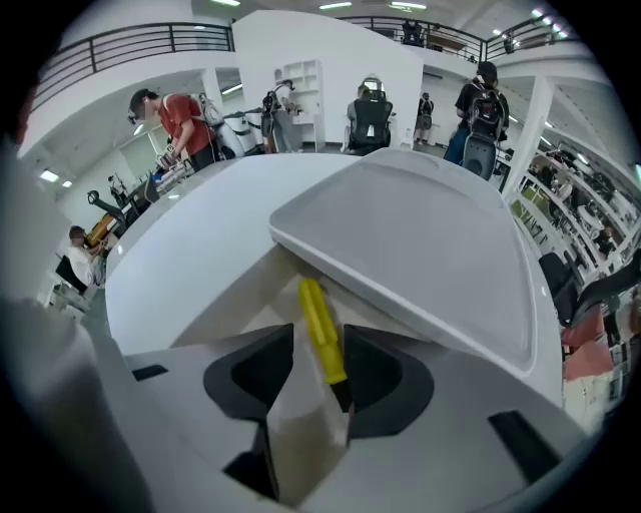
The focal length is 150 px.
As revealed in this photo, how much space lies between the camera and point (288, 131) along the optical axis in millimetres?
2384

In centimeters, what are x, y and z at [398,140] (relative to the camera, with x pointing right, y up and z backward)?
(140.5, 204.6, -219.5)

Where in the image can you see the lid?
(421, 251)

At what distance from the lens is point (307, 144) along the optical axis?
116.74 inches

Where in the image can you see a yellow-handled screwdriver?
(318,324)

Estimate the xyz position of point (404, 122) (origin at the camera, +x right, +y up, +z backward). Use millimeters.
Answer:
(1477, 2316, -1975)

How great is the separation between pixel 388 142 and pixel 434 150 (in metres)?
2.213

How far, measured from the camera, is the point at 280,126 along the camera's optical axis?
223.1 cm

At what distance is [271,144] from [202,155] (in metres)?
2.132

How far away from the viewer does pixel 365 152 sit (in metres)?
2.161

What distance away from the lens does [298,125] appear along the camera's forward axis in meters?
2.573

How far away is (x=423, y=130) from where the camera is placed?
3069mm

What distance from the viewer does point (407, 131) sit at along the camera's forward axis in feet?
6.606

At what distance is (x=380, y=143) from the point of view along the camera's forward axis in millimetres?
1795
